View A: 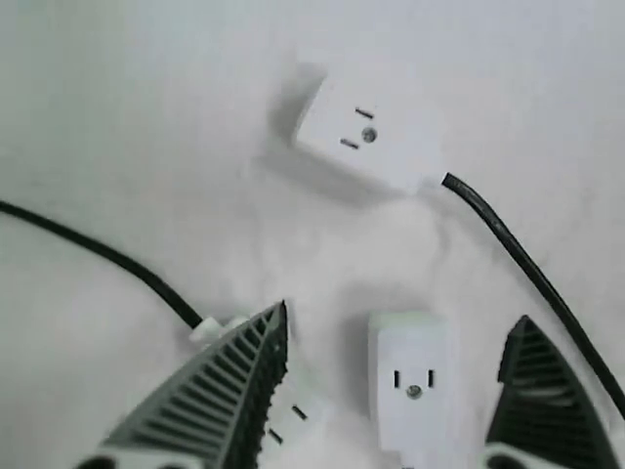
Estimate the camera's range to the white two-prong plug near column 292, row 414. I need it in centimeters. That's 16.2cm.
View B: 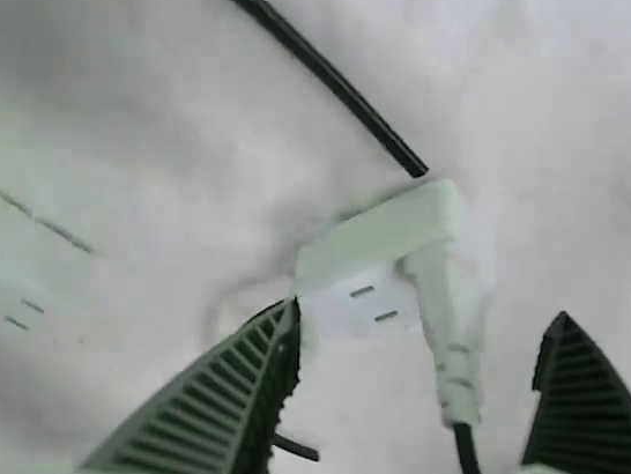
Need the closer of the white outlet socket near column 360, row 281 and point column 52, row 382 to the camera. That would be the white outlet socket near column 360, row 281.
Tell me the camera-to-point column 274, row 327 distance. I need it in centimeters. I'd estimate 11.7cm.
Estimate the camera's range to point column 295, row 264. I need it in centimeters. Maybe 16.8cm.
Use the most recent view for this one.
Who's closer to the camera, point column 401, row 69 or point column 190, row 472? Point column 190, row 472, it seems.
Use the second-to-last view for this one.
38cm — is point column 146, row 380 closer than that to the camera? yes
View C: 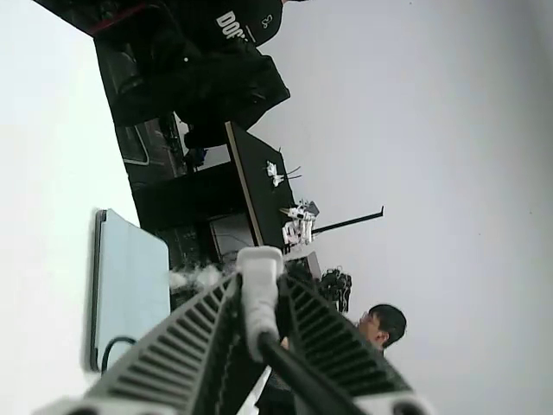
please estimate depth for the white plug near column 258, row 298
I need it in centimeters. About 11.0cm.
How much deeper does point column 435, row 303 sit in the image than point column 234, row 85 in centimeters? I'd say 69.7cm.
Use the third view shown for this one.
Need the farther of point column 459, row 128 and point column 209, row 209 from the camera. The more distant is point column 459, row 128.
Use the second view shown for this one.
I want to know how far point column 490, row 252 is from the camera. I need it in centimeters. Close to 15.5cm.
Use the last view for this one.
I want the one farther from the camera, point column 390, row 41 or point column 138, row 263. It would be point column 390, row 41.
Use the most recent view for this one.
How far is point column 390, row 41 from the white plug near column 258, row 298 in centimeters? approx 269.6cm
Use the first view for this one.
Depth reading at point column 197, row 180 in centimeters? Depth: 17.8cm.
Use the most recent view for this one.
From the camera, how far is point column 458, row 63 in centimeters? 239.1cm from the camera.
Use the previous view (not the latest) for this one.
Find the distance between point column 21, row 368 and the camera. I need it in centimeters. Maybe 22.2cm.
